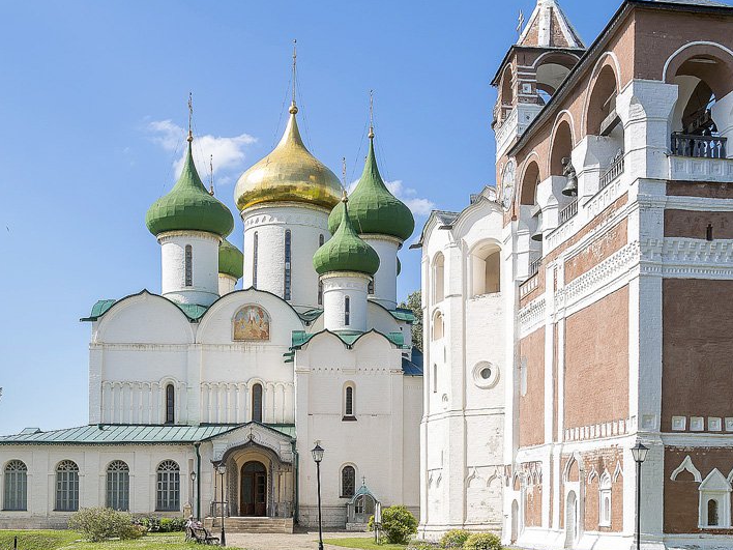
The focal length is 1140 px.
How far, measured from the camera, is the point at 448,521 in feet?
99.6

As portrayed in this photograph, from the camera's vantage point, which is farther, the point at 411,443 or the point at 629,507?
the point at 411,443

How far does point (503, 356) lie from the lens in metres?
30.6

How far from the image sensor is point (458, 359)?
102 ft

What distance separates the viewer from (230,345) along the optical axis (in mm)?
38108

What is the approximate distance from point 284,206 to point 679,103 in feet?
63.5

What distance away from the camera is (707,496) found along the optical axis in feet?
66.7

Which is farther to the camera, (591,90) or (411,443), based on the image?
(411,443)

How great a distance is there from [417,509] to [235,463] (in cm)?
598

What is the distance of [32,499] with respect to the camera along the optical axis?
3509cm

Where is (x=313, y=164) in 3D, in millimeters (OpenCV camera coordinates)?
(-1969, -4092, 42254)

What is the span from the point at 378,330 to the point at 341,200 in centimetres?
548

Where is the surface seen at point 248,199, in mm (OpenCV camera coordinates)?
(-4324, -2781, 42120)

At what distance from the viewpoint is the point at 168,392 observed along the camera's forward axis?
124ft

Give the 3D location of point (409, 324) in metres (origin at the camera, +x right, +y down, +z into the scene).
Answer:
(1.55, 1.80, 41.29)

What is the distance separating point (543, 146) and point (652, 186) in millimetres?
7468

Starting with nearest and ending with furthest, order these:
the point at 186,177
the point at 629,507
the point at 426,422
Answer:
the point at 629,507 → the point at 426,422 → the point at 186,177

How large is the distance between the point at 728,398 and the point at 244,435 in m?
18.1

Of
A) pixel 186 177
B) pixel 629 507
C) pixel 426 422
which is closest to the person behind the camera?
pixel 629 507

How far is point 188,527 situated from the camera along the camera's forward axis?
2727 centimetres

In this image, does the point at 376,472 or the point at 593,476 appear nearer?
the point at 593,476

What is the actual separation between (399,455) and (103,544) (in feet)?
39.6

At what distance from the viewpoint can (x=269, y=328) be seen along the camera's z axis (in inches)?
1515
